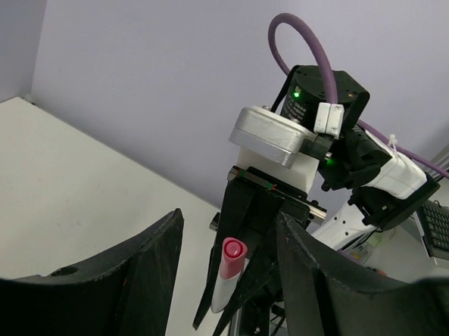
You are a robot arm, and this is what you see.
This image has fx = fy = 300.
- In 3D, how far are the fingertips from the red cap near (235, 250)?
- Roughly 1.6 centimetres.
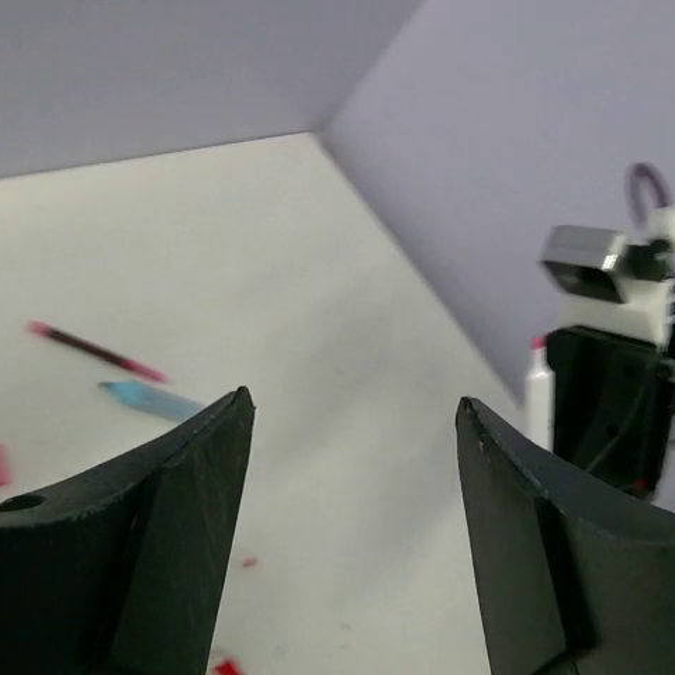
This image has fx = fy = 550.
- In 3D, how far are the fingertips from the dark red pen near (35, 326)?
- Roughly 41.1 centimetres.
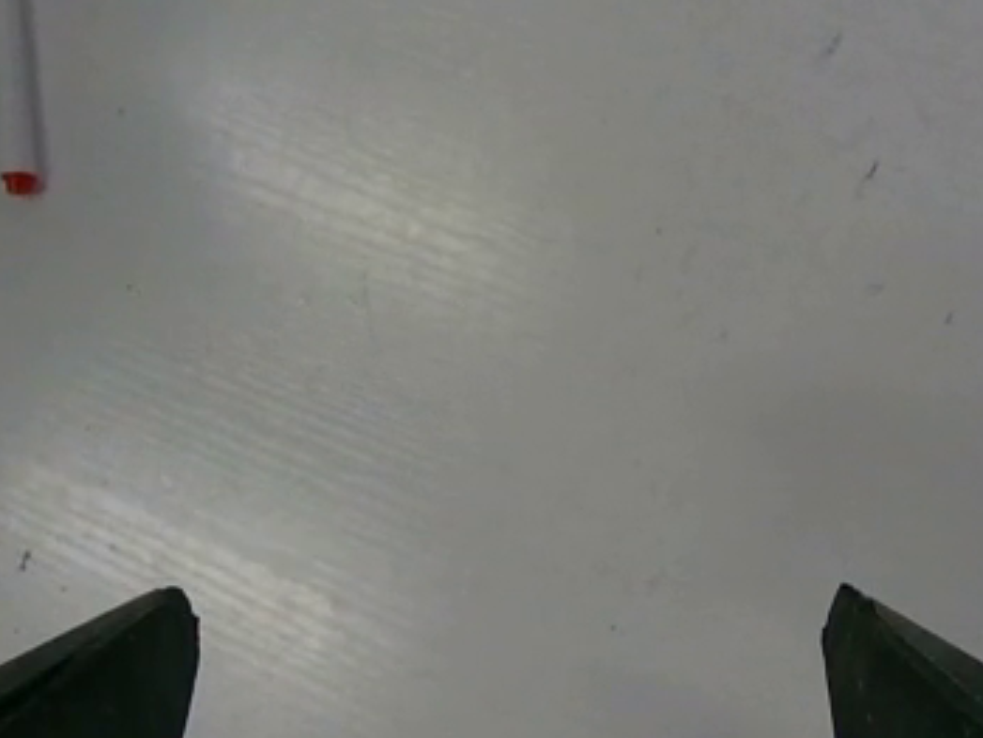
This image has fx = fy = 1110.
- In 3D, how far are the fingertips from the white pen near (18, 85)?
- Roughly 27.3 centimetres.
